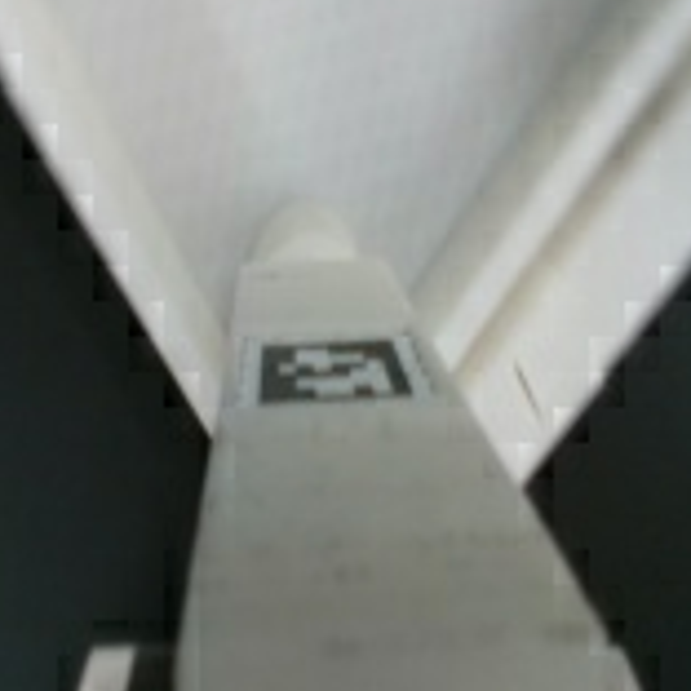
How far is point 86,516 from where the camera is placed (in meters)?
0.198

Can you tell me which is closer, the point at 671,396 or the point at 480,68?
the point at 480,68

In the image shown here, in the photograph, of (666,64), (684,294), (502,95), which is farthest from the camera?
(684,294)

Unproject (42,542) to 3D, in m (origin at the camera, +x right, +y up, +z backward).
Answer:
(-0.087, -0.032, -0.197)

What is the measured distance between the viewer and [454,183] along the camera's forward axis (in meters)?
0.190

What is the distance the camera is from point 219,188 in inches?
7.22

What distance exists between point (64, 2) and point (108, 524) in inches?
3.23

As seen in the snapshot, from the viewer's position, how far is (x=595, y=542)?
218mm

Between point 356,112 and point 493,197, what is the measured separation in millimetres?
38

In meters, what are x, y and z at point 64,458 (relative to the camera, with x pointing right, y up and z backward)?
(-0.079, -0.018, -0.194)

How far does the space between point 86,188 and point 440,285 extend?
90 mm

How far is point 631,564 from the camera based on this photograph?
0.725 feet

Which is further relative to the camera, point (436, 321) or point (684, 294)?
point (684, 294)

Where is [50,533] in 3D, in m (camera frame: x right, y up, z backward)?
(-0.084, -0.030, -0.197)

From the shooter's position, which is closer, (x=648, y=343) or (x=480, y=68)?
(x=480, y=68)

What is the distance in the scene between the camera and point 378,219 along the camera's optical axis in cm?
18.9

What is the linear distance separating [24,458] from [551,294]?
0.143 m

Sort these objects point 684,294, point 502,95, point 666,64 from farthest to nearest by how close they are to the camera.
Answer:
point 684,294 > point 502,95 > point 666,64

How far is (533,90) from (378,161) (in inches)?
1.67

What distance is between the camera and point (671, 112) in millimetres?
166

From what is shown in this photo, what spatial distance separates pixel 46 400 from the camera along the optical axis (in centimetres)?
19.1

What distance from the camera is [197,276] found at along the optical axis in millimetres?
186

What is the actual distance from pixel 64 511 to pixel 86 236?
46mm
